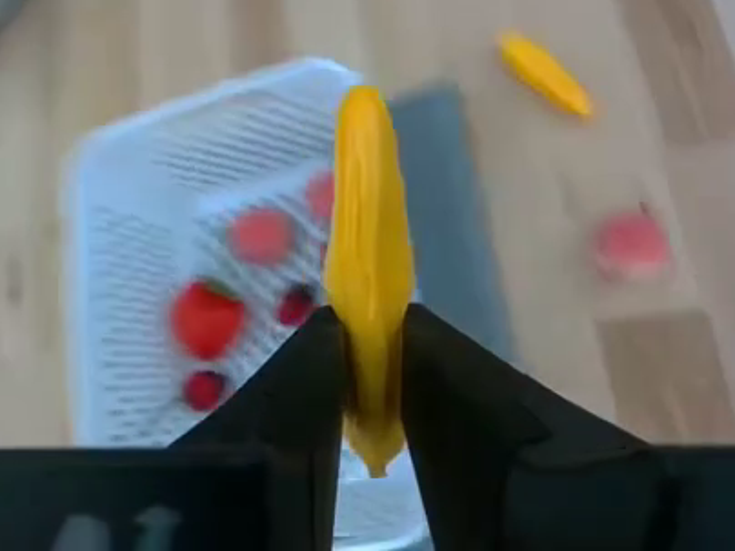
Rotating the image by a full turn, which half holds the strawberry at (206, 306), right or left?

left

If the camera pans steadily, which direction, left or right, keeps the strawberry at (206, 306) in view the longest?

left

If the small dark red round fruit at (206, 384) had to be moved to sit on the centre marker, should it go left or right?

right

